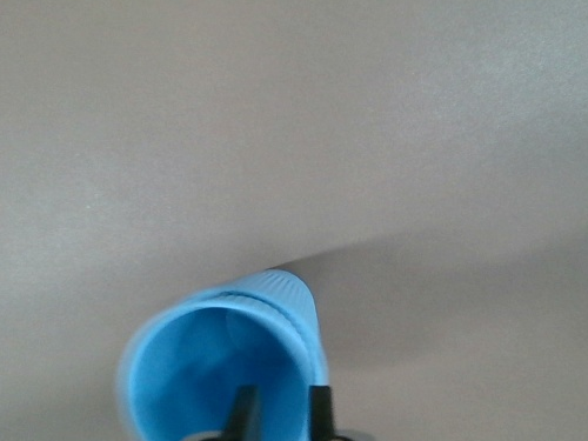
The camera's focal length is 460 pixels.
Depth to the surface at (553, 137), please. Report lengths in m. Answer in JSON. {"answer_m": 0.277}
What distance separates the blue cup at (198, 380) from the camera (m)? Answer in JSON. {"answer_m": 0.219}
Of the two, the surface at (12, 416) and the surface at (403, 288), which one is farther back? Answer in JSON. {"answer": "surface at (12, 416)"}
